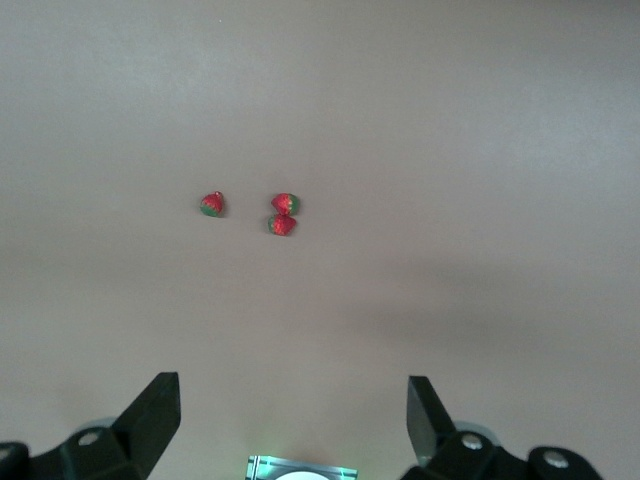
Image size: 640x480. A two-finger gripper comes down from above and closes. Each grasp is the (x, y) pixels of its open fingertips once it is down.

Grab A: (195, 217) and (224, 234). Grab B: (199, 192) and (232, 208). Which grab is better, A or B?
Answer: B

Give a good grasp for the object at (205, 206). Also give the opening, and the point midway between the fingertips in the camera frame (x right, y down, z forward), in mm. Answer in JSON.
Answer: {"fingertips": [[199, 196], [228, 213]], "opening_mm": 49, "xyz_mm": [-159, -54, 567]}

